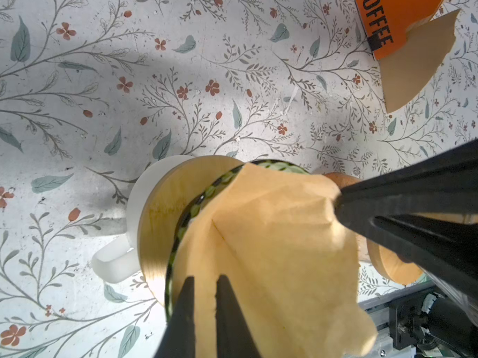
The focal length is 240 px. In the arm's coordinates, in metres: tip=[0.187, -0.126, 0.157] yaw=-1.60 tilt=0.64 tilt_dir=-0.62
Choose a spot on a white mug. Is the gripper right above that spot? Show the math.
White mug: pixel (116, 258)
Going straight down, the gripper lands at: (196, 284)
Offset right in the picture ~ -0.028 m
Offset up in the picture ~ -0.012 m (as if seen from straight overhead; perspective puts the point's pixel above the landing spot)
Picture right, in the arm's axes = (cos(yaw), sin(yaw)) = (cos(-1.60), sin(-1.60)) = (-0.029, -1.000)
Picture up, in the arm's axes = (-sin(yaw), cos(yaw)) = (1.000, -0.029)
Move = offset right * picture right + offset up * picture up = -0.028 * (-0.029, -1.000) + (-0.012) * (1.000, -0.029) = (-0.011, 0.028) m
New position = tip + move = (0.187, -0.126) + (-0.011, 0.028) = (0.176, -0.098) m
Length of the move = sqrt((-0.011)**2 + 0.028**2) = 0.030 m
Lined up (within 0.02 m)? 0.030 >= 0.02, so no
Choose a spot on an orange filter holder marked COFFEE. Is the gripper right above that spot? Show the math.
Orange filter holder marked COFFEE: pixel (406, 1)
Going straight down, the gripper lands at: (196, 284)
Offset right in the picture ~ 0.331 m
Offset up in the picture ~ 0.254 m
Picture right, in the arm's axes = (cos(yaw), sin(yaw)) = (cos(-1.60), sin(-1.60)) = (-0.029, -1.000)
Picture up, in the arm's axes = (-sin(yaw), cos(yaw)) = (1.000, -0.029)
Move = offset right * picture right + offset up * picture up = 0.331 * (-0.029, -1.000) + 0.254 * (1.000, -0.029) = (0.244, -0.338) m
New position = tip + move = (0.187, -0.126) + (0.244, -0.338) = (0.431, -0.464) m
Length of the move = sqrt(0.244**2 + (-0.338)**2) = 0.417 m
Lined up (within 0.02 m)? 0.417 >= 0.02, so no
